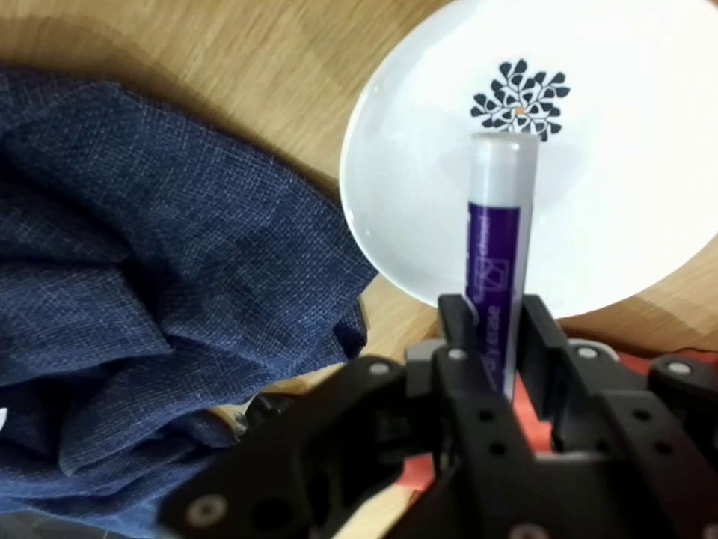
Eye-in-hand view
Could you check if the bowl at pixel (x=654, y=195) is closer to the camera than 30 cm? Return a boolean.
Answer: True
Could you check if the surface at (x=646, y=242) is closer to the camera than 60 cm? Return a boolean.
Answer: True
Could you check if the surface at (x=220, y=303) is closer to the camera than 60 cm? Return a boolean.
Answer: True
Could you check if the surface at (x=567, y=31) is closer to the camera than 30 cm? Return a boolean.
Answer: True
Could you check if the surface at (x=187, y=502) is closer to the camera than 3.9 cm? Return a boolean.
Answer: False
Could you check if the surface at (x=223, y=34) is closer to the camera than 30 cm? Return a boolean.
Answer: True
